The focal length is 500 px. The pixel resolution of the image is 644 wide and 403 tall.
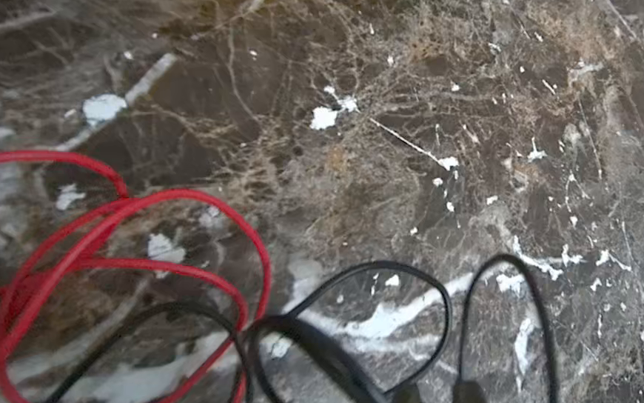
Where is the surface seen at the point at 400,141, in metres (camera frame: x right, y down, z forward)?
(0.031, -0.021, 0.187)

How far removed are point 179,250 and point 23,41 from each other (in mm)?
62

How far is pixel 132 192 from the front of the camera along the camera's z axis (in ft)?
0.477

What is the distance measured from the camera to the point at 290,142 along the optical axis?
0.167 metres

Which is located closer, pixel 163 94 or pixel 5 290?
pixel 5 290

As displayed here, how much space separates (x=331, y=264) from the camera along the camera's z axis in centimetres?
16.6

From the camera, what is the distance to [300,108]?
17.1 centimetres

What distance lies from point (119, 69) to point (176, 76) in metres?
0.014

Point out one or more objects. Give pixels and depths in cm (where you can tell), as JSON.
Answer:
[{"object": "loose red coil", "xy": [191, 201], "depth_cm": 15.1}, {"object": "worktop", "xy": [500, 71], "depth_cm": 22.4}, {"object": "black cable", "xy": [332, 354]}]

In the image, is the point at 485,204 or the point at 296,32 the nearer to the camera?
the point at 296,32

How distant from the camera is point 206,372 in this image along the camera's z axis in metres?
0.145

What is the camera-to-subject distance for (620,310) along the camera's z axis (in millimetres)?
228

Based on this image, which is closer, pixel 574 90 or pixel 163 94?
pixel 163 94

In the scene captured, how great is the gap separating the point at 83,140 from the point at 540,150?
18.3 centimetres

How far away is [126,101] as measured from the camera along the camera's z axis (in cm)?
14.9

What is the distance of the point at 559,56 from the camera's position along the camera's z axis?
0.821 feet

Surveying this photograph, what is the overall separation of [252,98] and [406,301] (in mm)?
81

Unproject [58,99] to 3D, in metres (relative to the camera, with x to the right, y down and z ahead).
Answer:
(-0.064, -0.025, 0.142)
